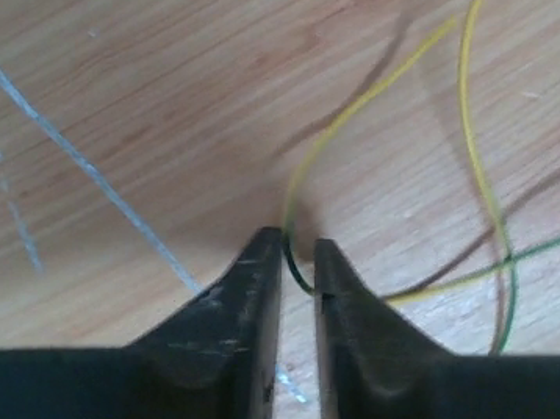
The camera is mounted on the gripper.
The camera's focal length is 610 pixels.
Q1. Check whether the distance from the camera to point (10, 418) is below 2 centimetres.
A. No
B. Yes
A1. A

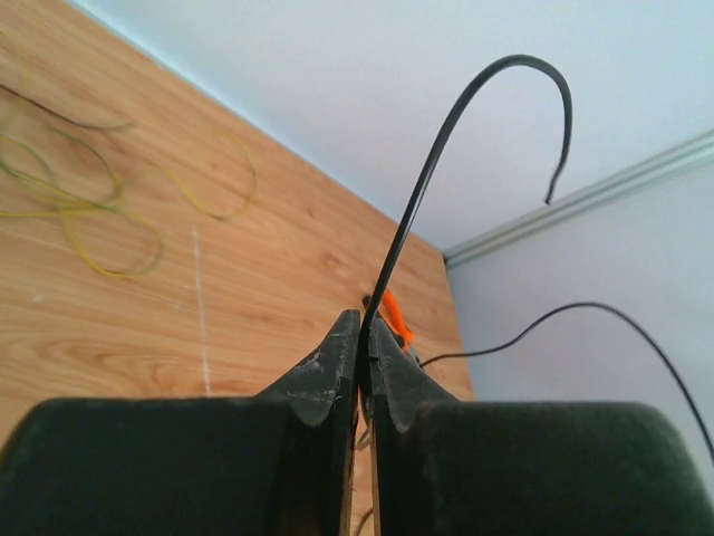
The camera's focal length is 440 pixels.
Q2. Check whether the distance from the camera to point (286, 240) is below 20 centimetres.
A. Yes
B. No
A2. B

